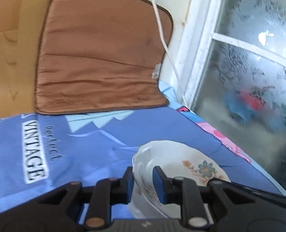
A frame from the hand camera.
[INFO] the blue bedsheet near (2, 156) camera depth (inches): 8
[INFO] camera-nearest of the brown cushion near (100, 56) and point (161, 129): point (161, 129)
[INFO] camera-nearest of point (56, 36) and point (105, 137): point (105, 137)
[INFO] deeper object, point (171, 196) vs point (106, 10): point (106, 10)
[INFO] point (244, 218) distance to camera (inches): 2
